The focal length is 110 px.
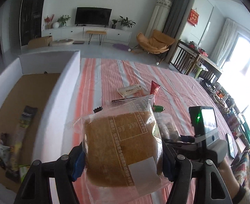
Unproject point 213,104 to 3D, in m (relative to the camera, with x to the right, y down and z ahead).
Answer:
(0.664, 0.004, 0.588)

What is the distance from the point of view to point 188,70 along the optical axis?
186.2cm

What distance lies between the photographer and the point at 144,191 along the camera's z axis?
0.07m

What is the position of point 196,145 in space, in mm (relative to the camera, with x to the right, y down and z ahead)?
(131, 75, 148)

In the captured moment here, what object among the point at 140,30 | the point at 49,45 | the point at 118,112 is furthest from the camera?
the point at 140,30

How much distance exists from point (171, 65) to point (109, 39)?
5.538 feet

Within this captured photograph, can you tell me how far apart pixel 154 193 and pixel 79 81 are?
425 mm

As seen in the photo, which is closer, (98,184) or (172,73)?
(98,184)

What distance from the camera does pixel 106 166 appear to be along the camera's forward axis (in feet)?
0.25

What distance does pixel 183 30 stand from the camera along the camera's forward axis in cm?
181.1

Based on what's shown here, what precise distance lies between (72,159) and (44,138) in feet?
0.29

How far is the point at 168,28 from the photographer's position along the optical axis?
208.4 cm

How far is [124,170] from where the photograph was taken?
74 mm

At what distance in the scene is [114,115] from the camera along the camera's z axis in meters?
0.10

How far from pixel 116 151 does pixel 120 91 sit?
304mm

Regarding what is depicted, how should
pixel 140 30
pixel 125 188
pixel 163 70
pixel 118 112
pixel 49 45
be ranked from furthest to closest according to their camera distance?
pixel 140 30 > pixel 49 45 > pixel 163 70 > pixel 118 112 > pixel 125 188

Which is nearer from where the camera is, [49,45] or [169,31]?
[49,45]

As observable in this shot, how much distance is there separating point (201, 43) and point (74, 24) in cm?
353.0

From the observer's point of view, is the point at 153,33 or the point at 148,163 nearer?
the point at 148,163

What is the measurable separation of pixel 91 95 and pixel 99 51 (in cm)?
193.0

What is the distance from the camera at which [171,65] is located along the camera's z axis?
2.37m

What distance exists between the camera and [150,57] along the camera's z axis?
2.32 metres

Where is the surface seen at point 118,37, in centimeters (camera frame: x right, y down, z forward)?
(-16.5, -165.8, 238.5)
